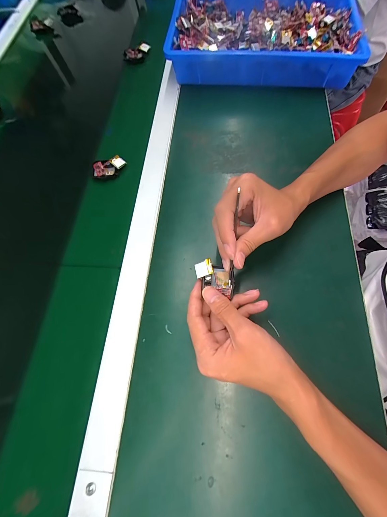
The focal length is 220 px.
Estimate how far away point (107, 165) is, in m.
0.383
